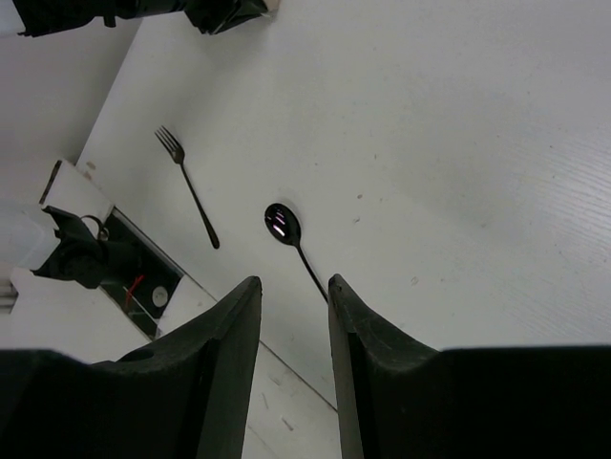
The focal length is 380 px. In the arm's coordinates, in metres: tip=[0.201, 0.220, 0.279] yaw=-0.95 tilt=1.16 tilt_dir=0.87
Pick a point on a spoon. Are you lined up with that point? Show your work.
Spoon: pixel (283, 225)
Where the gripper would land if lowered straight down: (428, 300)
Offset right in the image ≈ -0.152 m
Offset up in the image ≈ 0.089 m
Image right, in the arm's axes = (cos(yaw), sin(yaw)) = (cos(-0.95), sin(-0.95)) = (0.582, -0.813)
Image up, in the arm's axes = (-sin(yaw), cos(yaw)) = (0.813, 0.582)
Move = offset right × image right + offset up × image up = -0.152 × (0.582, -0.813) + 0.089 × (0.813, 0.582) = (-0.016, 0.175) m
Target = tip + move = (0.201, 0.220) + (-0.016, 0.175) = (0.185, 0.395) m
Length of the move = √((-0.016)² + 0.175²) = 0.176 m
Lined up (within 0.02 m)? 0.176 ≥ 0.02, so no
